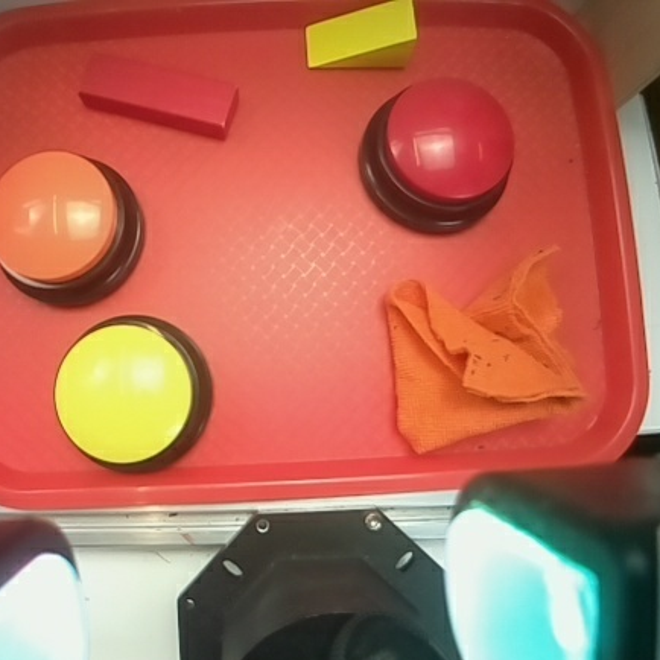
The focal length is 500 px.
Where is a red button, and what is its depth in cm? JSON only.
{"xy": [438, 149], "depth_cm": 26.7}
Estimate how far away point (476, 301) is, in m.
0.295
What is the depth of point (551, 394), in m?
0.279
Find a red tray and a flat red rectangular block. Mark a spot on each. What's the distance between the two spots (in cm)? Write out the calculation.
Red tray: at (285, 259), depth ~ 30.3 cm
Flat red rectangular block: at (158, 95), depth ~ 29.7 cm
Gap in the image plane ~ 12.6 cm
Depth gap = 30.3 - 29.7 = 0.6 cm
Distance = sqrt(gap in the image plane**2 + depth gap**2) = sqrt(12.6**2 + 0.6**2) = 12.6 cm
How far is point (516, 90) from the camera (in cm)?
30.9
